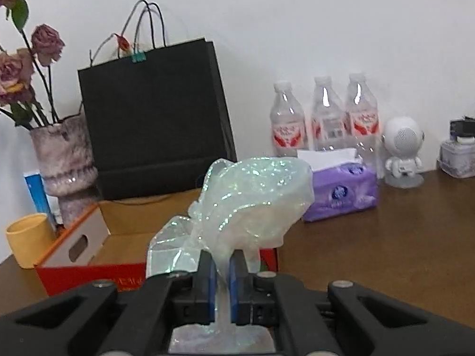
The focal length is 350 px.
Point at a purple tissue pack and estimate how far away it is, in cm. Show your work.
Position in the image: (344, 189)
Endpoints: (332, 166), (343, 214)
Size in pixels = √((343 − 332)² + (214 − 166)²) = 49 px
True size ≈ 8.1 cm
Depth = focal length × true size / size in pixels = 350 × 8.1 / 49 = 57.9 cm
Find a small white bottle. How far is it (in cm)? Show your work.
Position in the image: (287, 114)
Endpoints: (271, 120), (305, 117)
Size in pixels = √((305 − 271)² + (120 − 117)²) = 34 px
True size ≈ 6.4 cm
Depth = focal length × true size / size in pixels = 350 × 6.4 / 34 = 65.9 cm
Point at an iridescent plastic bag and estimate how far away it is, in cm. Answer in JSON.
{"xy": [250, 201], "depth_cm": 15.0}
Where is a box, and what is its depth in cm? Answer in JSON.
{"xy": [460, 159], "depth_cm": 58.0}
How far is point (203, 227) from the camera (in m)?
0.146
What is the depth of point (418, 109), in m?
0.638
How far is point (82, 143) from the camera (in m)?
0.679
